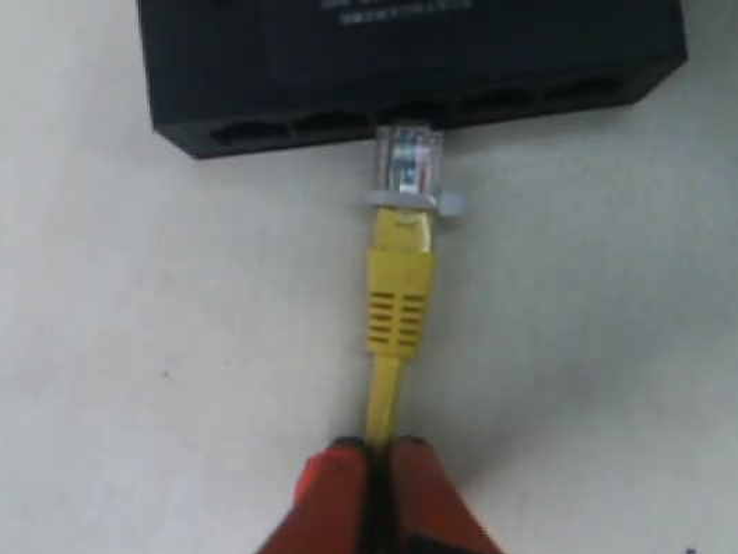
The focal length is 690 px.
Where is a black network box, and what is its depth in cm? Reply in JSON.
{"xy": [248, 76], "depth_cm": 10.1}
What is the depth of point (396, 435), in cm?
12.1
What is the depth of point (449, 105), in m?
0.108
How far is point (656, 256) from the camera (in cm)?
12.1
